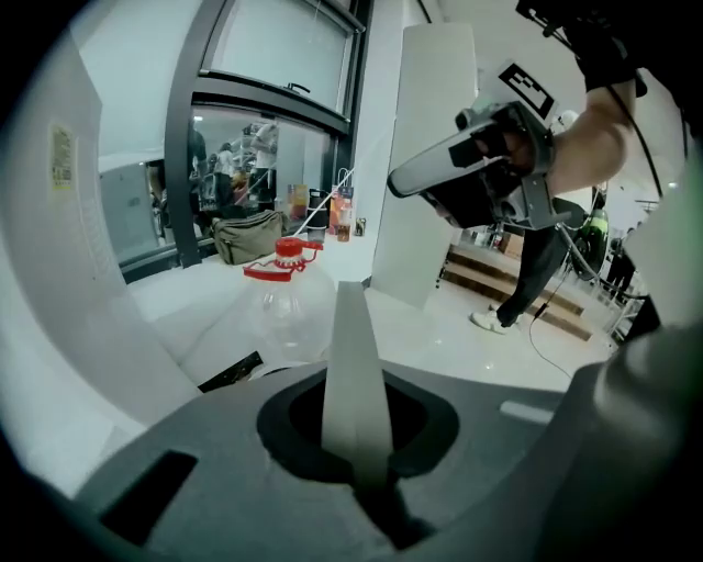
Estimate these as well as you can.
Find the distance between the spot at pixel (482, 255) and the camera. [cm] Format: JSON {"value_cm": 161.7}
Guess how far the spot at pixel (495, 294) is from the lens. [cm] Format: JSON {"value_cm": 121.6}
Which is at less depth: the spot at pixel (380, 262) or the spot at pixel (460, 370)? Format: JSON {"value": "spot at pixel (460, 370)"}
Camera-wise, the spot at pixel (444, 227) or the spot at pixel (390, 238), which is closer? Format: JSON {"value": "spot at pixel (444, 227)"}
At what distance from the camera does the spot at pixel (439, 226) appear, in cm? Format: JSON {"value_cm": 81.2}
